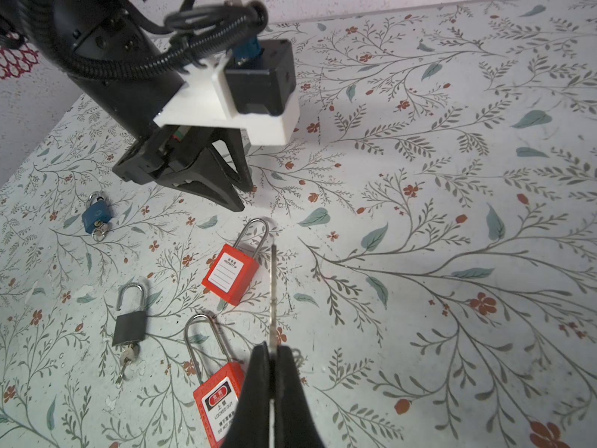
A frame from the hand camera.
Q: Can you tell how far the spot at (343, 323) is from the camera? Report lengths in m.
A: around 0.221 m
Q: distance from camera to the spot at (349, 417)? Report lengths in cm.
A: around 19.4 cm
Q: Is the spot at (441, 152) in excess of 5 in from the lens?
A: yes
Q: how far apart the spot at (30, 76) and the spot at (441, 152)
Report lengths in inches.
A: around 32.7 in
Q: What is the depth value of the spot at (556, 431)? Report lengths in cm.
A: around 17.3 cm
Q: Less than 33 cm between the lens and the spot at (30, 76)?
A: no
